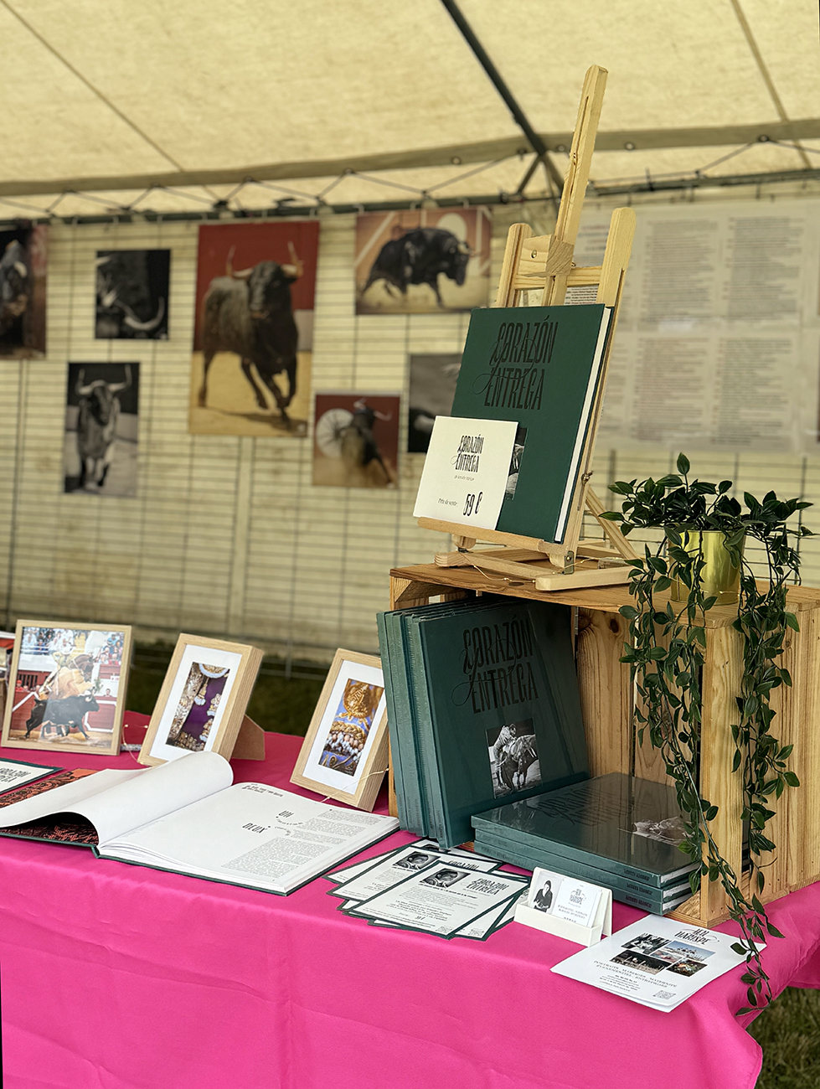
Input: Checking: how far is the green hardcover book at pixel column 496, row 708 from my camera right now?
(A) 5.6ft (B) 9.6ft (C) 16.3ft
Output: (A) 5.6ft
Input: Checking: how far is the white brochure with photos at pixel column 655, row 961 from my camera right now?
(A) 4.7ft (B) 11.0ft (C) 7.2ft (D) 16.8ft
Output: (A) 4.7ft
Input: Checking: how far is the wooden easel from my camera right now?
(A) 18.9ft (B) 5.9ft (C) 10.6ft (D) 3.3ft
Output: (B) 5.9ft
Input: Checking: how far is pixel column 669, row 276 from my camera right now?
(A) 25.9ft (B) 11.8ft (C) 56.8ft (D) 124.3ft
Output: (B) 11.8ft
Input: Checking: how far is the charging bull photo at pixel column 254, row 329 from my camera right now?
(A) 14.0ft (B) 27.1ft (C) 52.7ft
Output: (A) 14.0ft
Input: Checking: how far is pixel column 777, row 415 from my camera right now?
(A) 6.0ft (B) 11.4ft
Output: (B) 11.4ft
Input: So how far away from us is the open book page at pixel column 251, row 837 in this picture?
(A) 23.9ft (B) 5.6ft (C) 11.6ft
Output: (B) 5.6ft
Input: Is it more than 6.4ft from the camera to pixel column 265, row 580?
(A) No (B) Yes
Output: (B) Yes
